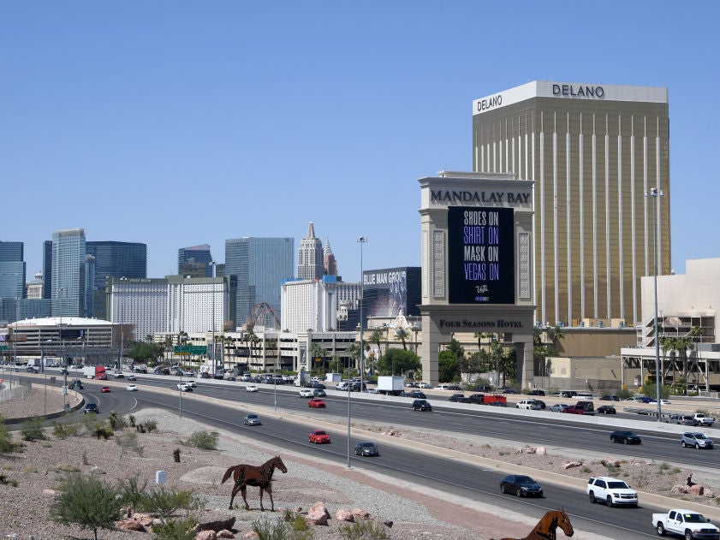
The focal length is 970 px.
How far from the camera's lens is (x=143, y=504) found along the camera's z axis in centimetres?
3747

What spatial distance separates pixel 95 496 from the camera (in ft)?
106

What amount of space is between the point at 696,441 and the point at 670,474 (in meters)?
14.8

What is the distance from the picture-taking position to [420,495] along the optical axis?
46.3m

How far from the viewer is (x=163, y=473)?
148 feet

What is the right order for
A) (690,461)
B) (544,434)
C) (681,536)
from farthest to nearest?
(544,434) → (690,461) → (681,536)

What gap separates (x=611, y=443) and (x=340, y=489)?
27.4 meters

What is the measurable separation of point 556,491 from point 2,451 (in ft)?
93.2

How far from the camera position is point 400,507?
42.4 meters

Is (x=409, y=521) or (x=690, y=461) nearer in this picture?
(x=409, y=521)

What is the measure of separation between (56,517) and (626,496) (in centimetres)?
2503

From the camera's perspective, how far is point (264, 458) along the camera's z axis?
60.9 meters

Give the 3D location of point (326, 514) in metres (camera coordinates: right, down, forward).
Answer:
(-1.28, 9.41, 37.31)

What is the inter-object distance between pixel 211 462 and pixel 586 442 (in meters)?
27.5

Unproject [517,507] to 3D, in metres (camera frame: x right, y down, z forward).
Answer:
(7.06, 10.63, 43.56)

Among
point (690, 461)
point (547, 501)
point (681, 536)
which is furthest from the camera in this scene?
point (690, 461)

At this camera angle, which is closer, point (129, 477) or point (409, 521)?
point (409, 521)

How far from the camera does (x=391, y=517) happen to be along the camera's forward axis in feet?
131

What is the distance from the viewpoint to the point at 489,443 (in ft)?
224

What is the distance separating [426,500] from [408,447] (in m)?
22.9

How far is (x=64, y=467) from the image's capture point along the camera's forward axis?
157 ft

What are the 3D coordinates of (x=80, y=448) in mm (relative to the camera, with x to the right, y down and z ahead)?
(-16954, 10874, 58932)

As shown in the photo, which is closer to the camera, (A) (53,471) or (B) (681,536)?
(B) (681,536)
